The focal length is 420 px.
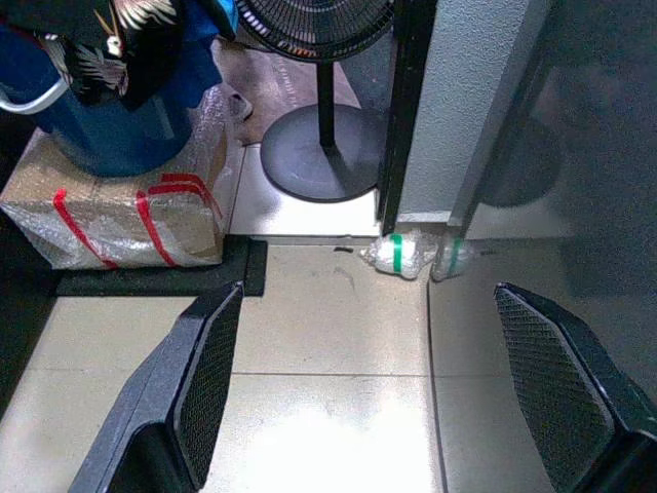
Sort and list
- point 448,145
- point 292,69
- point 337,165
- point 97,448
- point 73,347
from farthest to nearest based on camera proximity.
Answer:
point 292,69, point 337,165, point 73,347, point 448,145, point 97,448

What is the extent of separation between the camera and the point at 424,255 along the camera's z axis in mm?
875

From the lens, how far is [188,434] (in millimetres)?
73

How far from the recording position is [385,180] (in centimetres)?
78.0

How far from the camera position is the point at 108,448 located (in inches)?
2.45

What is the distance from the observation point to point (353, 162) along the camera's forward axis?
992mm

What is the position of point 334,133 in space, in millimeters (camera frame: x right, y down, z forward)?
(13, -268, 1006)

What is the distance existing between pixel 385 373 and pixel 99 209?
1.953 feet

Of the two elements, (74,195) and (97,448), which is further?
(74,195)

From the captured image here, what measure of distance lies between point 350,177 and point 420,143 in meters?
0.295

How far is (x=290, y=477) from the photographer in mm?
681

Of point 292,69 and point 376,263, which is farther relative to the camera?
point 292,69

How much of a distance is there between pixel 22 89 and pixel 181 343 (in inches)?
23.93

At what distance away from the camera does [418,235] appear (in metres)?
0.869

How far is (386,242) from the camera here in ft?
2.834

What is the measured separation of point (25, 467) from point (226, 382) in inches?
33.86

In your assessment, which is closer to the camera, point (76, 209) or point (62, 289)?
point (76, 209)

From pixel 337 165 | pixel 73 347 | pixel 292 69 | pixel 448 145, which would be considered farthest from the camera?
pixel 292 69

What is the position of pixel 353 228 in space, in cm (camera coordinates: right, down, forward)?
(5.5, -3.2, 91.4)

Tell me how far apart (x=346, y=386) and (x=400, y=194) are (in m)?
0.374

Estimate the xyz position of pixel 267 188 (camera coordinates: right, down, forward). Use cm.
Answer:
(-14.6, -12.9, 98.1)

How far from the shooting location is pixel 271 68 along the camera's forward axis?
1.204m

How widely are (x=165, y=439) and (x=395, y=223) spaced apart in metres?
0.815
